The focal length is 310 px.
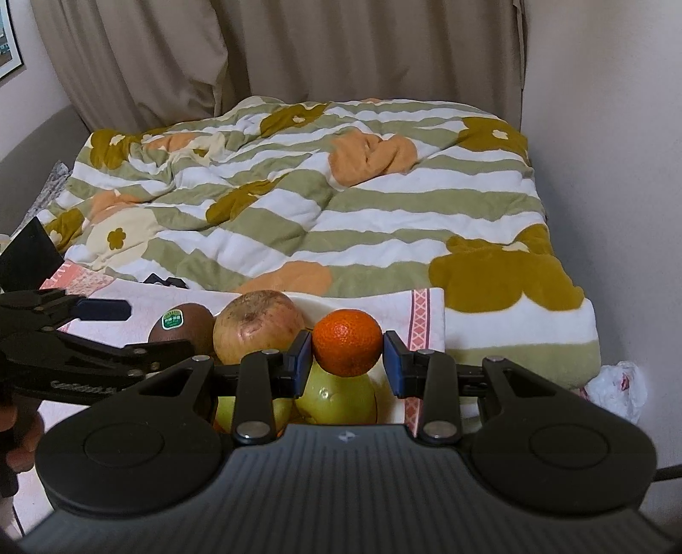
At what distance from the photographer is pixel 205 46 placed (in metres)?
0.94

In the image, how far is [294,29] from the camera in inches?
39.28

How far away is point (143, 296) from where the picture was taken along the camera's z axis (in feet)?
1.19

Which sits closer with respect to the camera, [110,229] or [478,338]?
[478,338]

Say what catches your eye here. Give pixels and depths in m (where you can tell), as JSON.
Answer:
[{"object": "small orange mandarin", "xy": [348, 343], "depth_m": 0.132}, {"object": "beige curtain", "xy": [299, 51], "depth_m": 1.078}, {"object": "kiwi", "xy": [181, 326], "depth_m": 0.219}, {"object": "crumpled white plastic bag", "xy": [618, 388]}, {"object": "green apple", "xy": [341, 396], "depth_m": 0.191}]

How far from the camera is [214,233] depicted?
626 millimetres

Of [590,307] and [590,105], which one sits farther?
[590,105]

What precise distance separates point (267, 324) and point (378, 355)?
10.5 centimetres

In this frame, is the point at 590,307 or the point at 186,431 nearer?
the point at 186,431

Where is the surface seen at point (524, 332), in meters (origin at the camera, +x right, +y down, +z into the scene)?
(0.220, 0.086, 0.340)

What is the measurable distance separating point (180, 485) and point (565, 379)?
0.43m

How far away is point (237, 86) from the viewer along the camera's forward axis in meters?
1.18

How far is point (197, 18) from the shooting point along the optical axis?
845mm

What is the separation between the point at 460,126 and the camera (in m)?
0.82

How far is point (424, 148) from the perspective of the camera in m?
0.77

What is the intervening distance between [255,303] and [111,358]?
0.395 ft

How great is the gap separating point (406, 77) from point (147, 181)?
1038 mm

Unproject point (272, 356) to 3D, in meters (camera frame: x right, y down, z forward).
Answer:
(-0.024, 0.031, 0.102)
